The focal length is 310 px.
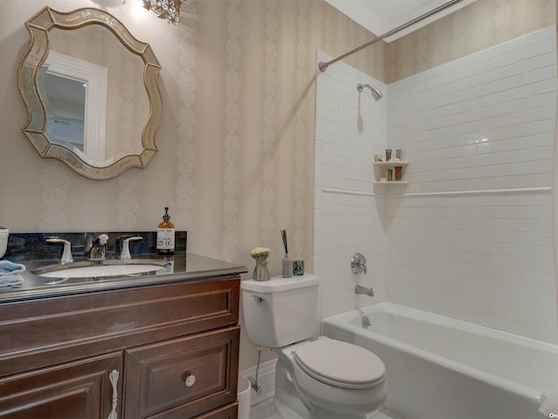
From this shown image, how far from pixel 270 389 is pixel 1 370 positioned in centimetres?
157

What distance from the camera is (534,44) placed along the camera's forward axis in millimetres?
2058

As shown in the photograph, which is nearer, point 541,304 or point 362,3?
point 541,304

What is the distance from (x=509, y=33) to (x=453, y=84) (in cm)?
42

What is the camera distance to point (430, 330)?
2.32m

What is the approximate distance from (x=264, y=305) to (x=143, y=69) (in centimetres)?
133

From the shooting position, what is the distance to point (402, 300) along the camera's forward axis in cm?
267

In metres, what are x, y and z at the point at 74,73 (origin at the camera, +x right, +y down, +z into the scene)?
(-0.89, -0.59, 1.34)

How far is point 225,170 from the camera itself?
181 cm

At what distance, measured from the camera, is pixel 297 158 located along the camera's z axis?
2180 mm

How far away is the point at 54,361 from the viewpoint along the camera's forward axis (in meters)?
0.81

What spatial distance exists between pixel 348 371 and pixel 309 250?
36.4 inches

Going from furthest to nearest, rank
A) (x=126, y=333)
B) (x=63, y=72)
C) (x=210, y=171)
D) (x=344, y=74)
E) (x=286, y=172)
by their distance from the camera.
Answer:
(x=344, y=74), (x=286, y=172), (x=210, y=171), (x=63, y=72), (x=126, y=333)

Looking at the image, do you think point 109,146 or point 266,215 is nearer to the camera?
point 109,146

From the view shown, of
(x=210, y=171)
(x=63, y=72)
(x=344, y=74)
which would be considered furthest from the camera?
(x=344, y=74)

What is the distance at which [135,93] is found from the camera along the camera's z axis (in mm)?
1500

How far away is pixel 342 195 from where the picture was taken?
246 centimetres

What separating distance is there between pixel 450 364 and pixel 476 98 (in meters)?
1.81

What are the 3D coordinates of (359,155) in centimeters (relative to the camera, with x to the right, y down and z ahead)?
(66, -44, 261)

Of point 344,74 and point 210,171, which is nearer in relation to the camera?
point 210,171

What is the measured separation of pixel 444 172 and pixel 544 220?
688 millimetres

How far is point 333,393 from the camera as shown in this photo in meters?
1.37

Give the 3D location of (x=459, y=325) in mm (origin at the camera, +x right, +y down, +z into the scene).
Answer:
(1274, 818, 2263)
